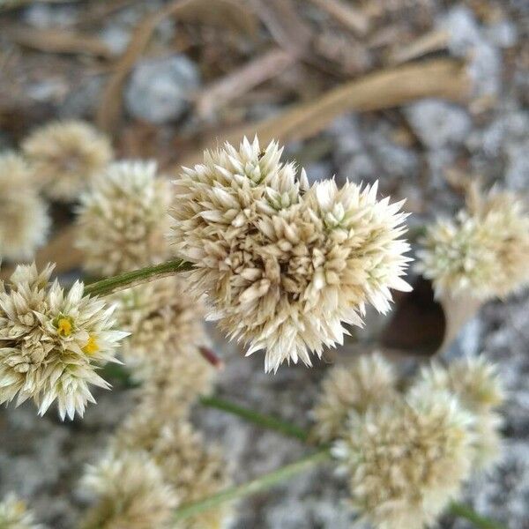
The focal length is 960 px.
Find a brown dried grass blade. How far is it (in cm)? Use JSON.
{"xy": [356, 99], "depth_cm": 22.0}
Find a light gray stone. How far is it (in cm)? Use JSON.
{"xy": [161, 89], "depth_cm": 23.0}
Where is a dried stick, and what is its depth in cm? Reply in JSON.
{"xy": [242, 80], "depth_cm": 23.1}
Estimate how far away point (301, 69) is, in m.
0.233
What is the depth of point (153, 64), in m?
0.234
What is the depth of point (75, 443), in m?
0.208
